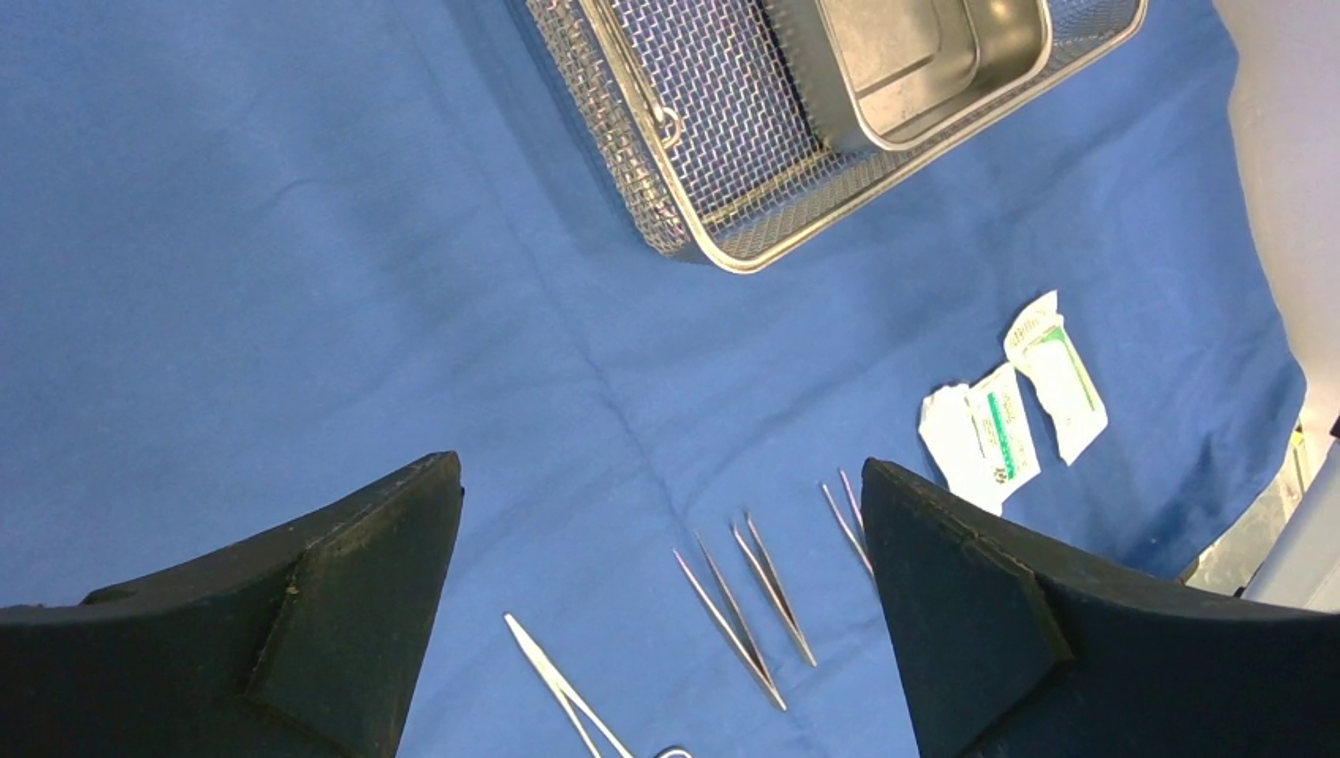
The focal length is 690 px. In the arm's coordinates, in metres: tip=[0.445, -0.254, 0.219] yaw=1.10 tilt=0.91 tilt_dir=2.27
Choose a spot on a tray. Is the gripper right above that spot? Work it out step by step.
Tray: at (899, 62)
Where the gripper would land: (482, 401)
Offset right in the image ≈ 0.245 m
Offset up in the image ≈ 0.195 m
Image right, in the arm's axes = (cos(yaw), sin(yaw)) = (cos(1.10), sin(1.10)) = (0.454, 0.891)
Image up, in the arm's axes = (-sin(yaw), cos(yaw)) = (-0.891, 0.454)
Move = offset right × image right + offset up × image up = 0.245 × (0.454, 0.891) + 0.195 × (-0.891, 0.454) = (-0.063, 0.307) m
New position = tip + move = (0.445, -0.254) + (-0.063, 0.307) = (0.382, 0.053) m
Length of the move = √((-0.063)² + 0.307²) = 0.313 m
Lined up (within 0.02 m)? 0.313 ≥ 0.02, so no
